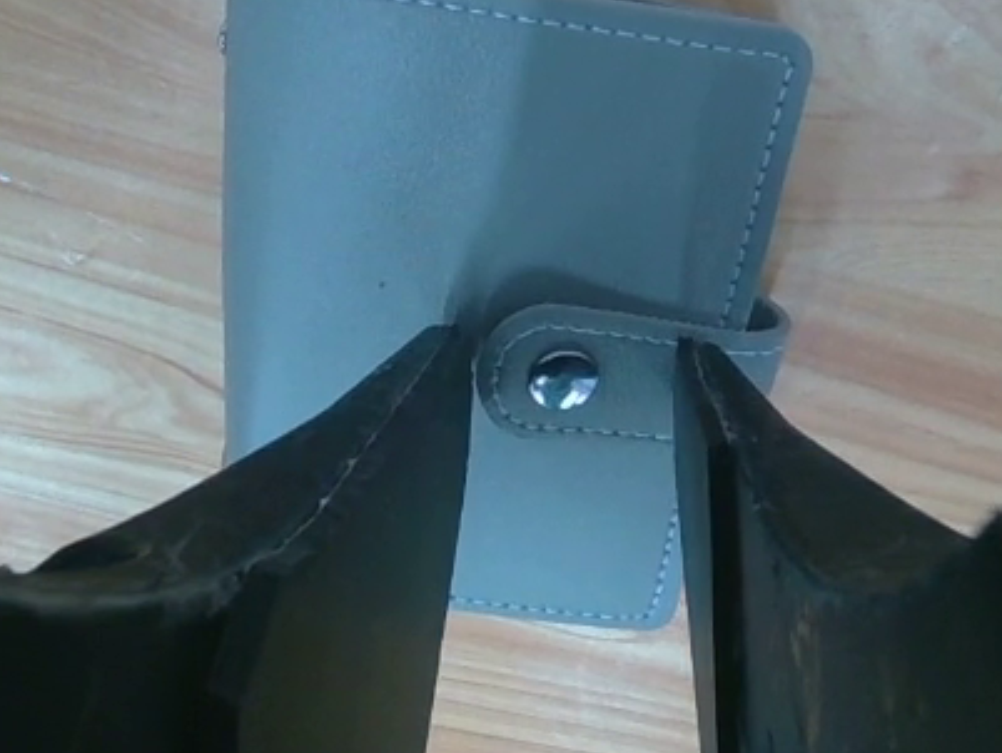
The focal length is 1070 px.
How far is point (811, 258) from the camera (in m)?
0.164
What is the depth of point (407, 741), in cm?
11.2
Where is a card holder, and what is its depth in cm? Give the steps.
Pixel: (514, 130)
Edges: (225, 254), (764, 300)
Apparent span = sqrt((764 - 225)^2 + (300 - 254)^2) = 541 px
Physical span ≈ 7.5 cm
Depth = focal length * physical span / apparent span = 1070 * 7.5 / 541 = 14.8 cm
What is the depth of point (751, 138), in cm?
13.6
